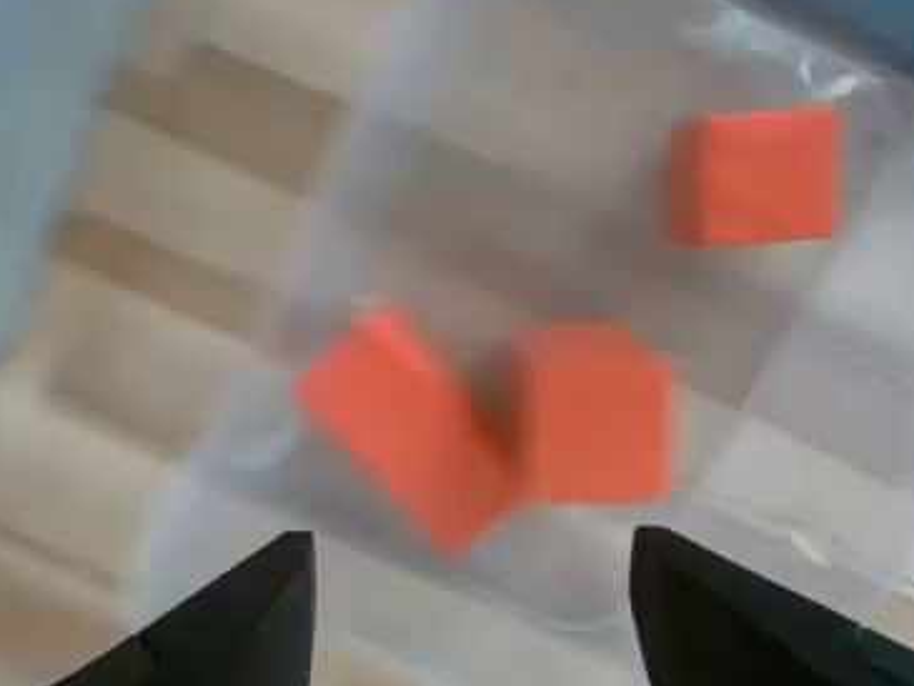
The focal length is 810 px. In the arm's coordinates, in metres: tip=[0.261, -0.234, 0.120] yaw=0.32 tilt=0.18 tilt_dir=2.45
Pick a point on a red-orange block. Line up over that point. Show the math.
Red-orange block: pixel (599, 396)
Going straight down, the gripper lands at: (486, 416)
Gap right in the image: about 0.023 m
Gap up in the image: about 0.012 m
Image right, in the arm's axes = (cos(yaw), sin(yaw)) = (cos(0.32), sin(0.32)) = (0.949, 0.315)
Image up, in the arm's axes = (-sin(yaw), cos(yaw)) = (-0.315, 0.949)
Move = gap right * image right + gap up * image up = 0.023 * (0.949, 0.315) + 0.012 * (-0.315, 0.949) = (0.018, 0.019) m
New position = tip + move = (0.261, -0.234) + (0.018, 0.019) = (0.279, -0.215) m
Distance to move = sqrt(0.018^2 + 0.019^2) = 0.026 m
Lined up before the move (within 0.02 m)? 0.026 >= 0.02, so no
